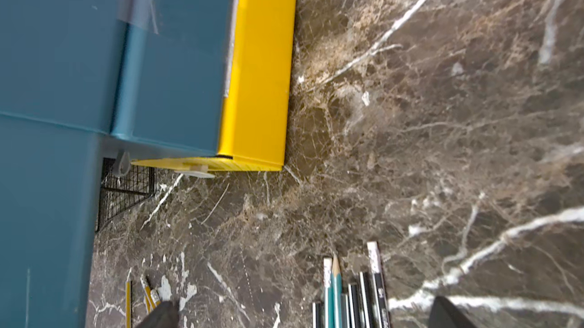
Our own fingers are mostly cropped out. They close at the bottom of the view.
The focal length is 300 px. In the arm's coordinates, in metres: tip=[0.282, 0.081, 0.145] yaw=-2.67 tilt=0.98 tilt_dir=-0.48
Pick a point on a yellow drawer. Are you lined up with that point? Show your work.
Yellow drawer: pixel (260, 38)
Spot straight below the gripper: (438, 280)
Gap right in the image: about -0.109 m
Gap up in the image: about 0.180 m
Image right, in the arm's axes = (cos(yaw), sin(yaw)) = (cos(-2.67), sin(-2.67)) = (-0.891, -0.454)
Image up, in the arm's axes = (-sin(yaw), cos(yaw)) = (0.454, -0.891)
Move = gap right * image right + gap up * image up = -0.109 * (-0.891, -0.454) + 0.180 * (0.454, -0.891) = (0.179, -0.111) m
Target = tip + move = (0.282, 0.081) + (0.179, -0.111) = (0.461, -0.030) m
Length of the move = sqrt(0.179^2 + (-0.111)^2) = 0.211 m
Lined up (within 0.02 m)? 0.211 >= 0.02, so no
